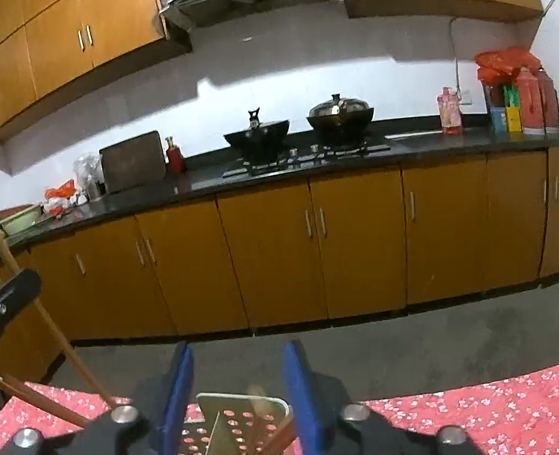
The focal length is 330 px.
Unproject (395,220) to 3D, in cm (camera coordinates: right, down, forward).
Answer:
(47.5, -3.7, 130.4)

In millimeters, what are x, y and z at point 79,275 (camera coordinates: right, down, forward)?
(-1018, 223, 1469)

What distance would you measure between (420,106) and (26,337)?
246.8cm

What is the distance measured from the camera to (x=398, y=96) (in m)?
1.655

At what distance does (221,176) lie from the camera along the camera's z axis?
4.791ft

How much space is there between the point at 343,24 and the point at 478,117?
910 millimetres

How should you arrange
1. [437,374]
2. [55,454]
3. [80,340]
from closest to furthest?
[55,454] < [437,374] < [80,340]

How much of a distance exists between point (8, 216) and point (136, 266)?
3.837ft

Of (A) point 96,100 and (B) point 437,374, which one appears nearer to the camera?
(B) point 437,374

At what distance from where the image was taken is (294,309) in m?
1.473

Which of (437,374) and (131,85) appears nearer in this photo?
(437,374)

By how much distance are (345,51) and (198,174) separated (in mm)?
1030

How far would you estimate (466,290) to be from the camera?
4.572 ft

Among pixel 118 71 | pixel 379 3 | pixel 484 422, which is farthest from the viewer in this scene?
pixel 118 71

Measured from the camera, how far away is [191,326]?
1.536 m

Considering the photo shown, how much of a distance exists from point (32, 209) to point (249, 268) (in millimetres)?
1560

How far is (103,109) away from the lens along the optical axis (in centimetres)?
175.1

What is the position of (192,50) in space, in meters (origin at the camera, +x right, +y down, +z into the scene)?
(-0.446, -1.009, 1.636)

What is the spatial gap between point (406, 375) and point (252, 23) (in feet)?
6.036

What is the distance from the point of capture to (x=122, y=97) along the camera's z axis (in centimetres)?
172.8

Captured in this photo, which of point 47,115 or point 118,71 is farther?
point 47,115

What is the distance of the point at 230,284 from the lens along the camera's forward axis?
1.443 m

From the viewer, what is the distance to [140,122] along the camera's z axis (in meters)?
1.774
